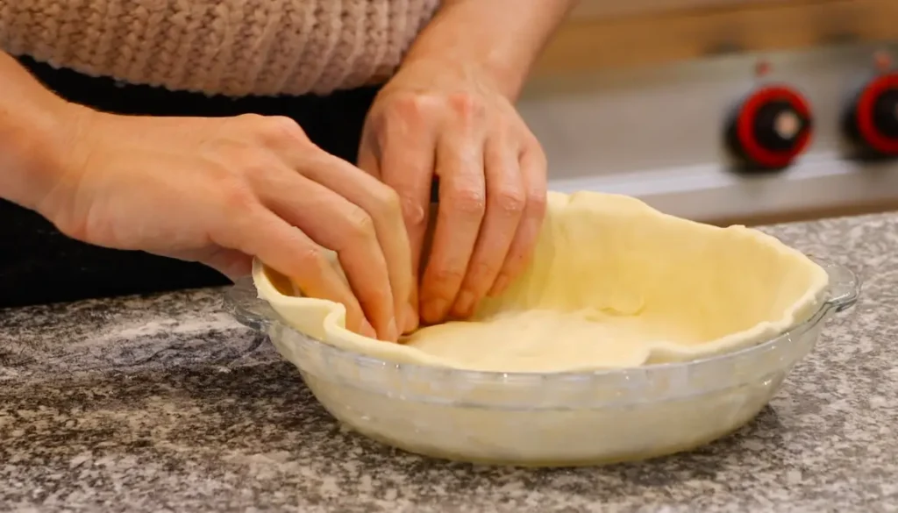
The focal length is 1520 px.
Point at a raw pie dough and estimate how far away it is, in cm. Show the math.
Position in the image: (599, 295)
Endpoints: (294, 327), (823, 273)
Apparent span = √((823 - 294)² + (327 - 273)²) = 532 px
Actual span ≈ 25.2 cm
Depth = focal length × actual span / apparent span = 1520 × 25.2 / 532 = 72.0 cm
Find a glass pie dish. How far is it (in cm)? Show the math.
Position in the image: (548, 397)
Endpoints: (319, 397), (777, 388)
Apparent span = √((777 - 319)² + (397 - 388)²) = 458 px
Actual span ≈ 17.4 cm
Depth = focal length × actual span / apparent span = 1520 × 17.4 / 458 = 57.7 cm
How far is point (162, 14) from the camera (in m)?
0.764
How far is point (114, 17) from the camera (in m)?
0.759
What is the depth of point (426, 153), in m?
0.740
